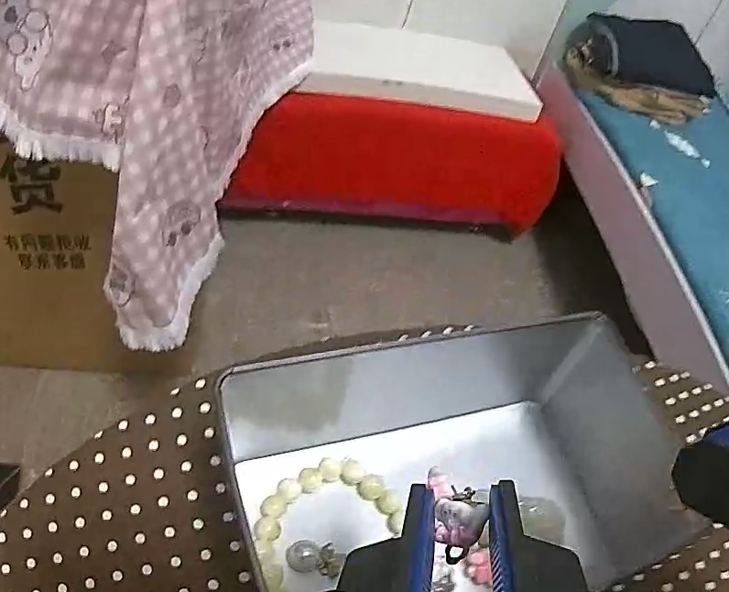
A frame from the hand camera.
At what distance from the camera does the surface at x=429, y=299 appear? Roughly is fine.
125 cm.
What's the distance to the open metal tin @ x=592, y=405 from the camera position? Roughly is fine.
21 cm.
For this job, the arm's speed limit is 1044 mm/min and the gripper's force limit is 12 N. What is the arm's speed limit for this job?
The arm's speed limit is 1044 mm/min.
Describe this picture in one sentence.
A gripper holds a small pink and grey trinket over an open grey metal container with a beaded bracelet and other small items inside, on a brown polka-dot cloth in a room with a bed.
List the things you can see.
Gripper, grey metal container, pale green beaded bracelet, small trinkets, polka-dot cloth, pink checked cloth, cardboard box, red cover, white box, bed, dark folded fabric
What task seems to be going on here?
Moving small trinkets into or out of a container
